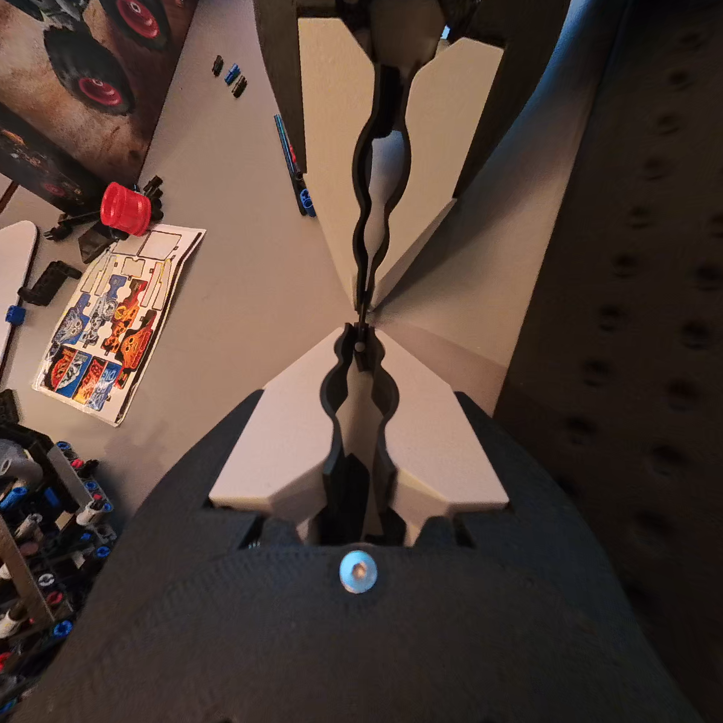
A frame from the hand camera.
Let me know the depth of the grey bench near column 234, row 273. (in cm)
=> Approximately 19.7 centimetres.
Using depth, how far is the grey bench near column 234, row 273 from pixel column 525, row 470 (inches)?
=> Close to 7.6 inches.
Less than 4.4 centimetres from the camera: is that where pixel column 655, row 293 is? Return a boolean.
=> false
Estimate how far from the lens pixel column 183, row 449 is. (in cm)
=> That's 17.3 centimetres.
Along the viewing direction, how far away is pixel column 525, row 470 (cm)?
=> Close to 7.0 centimetres.
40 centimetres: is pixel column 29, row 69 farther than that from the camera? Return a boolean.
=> false
